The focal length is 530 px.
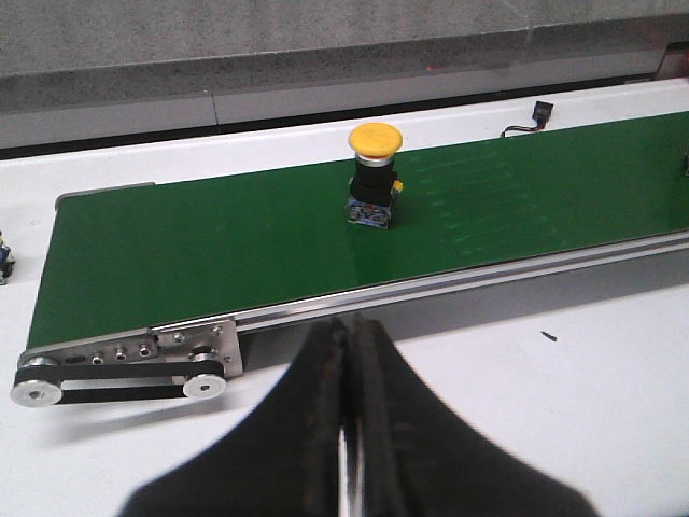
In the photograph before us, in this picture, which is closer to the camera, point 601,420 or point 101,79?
point 601,420

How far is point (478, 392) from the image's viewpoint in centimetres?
38.5

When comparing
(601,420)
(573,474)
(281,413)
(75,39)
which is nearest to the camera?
(281,413)

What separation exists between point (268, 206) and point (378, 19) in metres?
0.322

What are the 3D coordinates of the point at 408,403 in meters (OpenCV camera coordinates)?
(0.010, 0.026, 0.082)

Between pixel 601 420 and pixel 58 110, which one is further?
pixel 58 110

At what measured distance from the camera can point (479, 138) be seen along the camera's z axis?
61.9 cm

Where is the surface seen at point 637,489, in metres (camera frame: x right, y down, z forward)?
(0.184, 0.160, 0.334)

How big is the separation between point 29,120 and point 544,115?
57.9 cm

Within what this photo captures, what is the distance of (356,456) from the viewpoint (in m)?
0.102

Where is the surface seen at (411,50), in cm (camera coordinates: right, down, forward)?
(7.5, -20.9, 60.1)

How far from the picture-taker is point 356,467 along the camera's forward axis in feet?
0.330

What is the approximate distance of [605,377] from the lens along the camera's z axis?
15.45 inches

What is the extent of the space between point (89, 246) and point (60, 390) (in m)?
0.114

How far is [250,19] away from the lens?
0.627 metres

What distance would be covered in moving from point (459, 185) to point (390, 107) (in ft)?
0.827

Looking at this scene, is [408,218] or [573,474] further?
[408,218]

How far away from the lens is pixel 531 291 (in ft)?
1.485

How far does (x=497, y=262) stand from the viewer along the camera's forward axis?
1.259 feet

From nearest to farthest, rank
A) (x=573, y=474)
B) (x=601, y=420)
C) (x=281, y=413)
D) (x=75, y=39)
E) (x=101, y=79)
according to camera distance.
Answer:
(x=281, y=413), (x=573, y=474), (x=601, y=420), (x=101, y=79), (x=75, y=39)

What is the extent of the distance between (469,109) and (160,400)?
492 millimetres

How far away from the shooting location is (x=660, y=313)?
1.425ft

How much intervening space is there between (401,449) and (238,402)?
13.06 inches
